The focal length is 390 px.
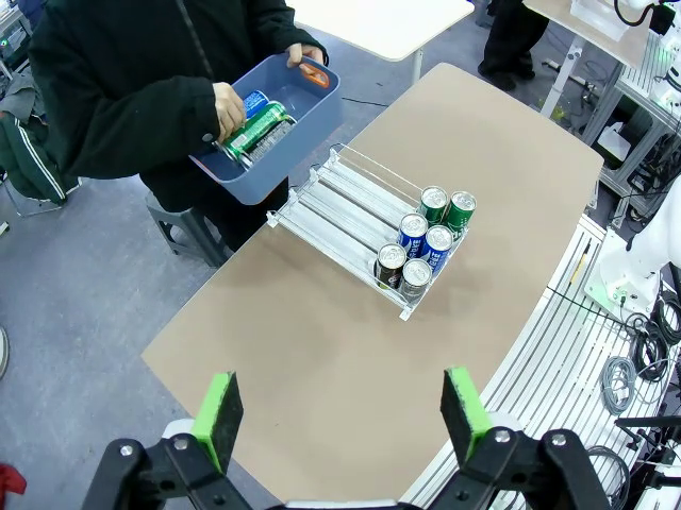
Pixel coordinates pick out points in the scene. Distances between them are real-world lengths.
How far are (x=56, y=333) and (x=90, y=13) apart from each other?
73.06 inches

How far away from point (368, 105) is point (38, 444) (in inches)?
108.55

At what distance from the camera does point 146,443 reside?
4.724 ft

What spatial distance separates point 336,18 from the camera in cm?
121.4

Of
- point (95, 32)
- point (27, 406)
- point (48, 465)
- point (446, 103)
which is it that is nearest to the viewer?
point (95, 32)

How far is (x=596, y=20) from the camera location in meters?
1.21

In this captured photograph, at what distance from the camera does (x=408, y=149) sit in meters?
0.94

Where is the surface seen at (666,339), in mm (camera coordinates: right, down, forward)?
(930, 236, 792)

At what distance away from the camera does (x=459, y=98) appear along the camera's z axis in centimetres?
101.6

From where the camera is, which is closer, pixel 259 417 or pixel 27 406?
pixel 259 417

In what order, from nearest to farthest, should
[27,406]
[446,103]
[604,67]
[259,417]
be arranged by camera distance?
1. [259,417]
2. [446,103]
3. [27,406]
4. [604,67]

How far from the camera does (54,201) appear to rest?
1770 mm

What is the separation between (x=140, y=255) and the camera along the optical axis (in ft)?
6.03

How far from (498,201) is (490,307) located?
0.892 ft

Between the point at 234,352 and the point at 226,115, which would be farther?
the point at 234,352

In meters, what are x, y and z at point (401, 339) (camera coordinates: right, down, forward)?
(0.119, 0.165, 0.747)

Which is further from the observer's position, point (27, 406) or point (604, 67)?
point (604, 67)

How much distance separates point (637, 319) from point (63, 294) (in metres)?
2.57

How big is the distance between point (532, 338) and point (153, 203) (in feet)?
4.82

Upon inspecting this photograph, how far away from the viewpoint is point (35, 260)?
6.041 feet

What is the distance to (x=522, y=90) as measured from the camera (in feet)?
7.35

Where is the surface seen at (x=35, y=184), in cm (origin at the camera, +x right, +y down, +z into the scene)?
(-172.2, -41.0, 162.6)

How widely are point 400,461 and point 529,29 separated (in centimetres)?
229.6
